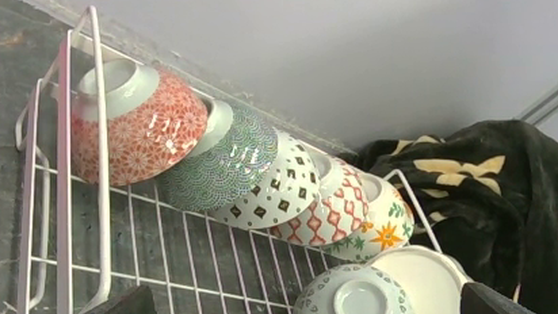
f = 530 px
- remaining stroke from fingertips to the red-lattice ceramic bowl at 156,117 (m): 0.23
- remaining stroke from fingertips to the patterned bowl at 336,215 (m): 0.27
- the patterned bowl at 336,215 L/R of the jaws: right
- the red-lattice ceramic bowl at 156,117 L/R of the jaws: left
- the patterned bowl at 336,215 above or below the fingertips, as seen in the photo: above
